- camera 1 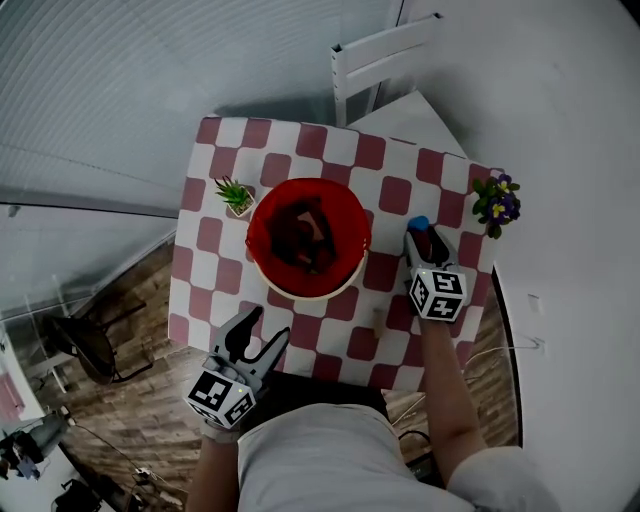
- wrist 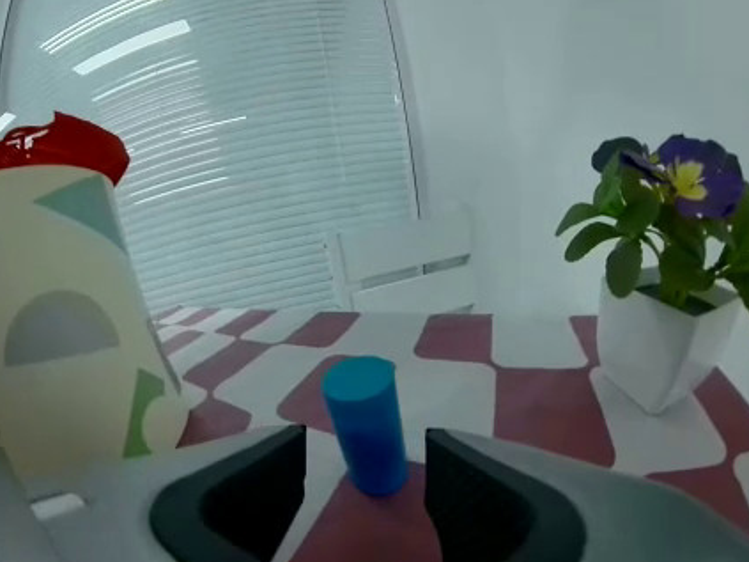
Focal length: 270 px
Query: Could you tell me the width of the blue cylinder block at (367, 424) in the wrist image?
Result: 2.6 cm
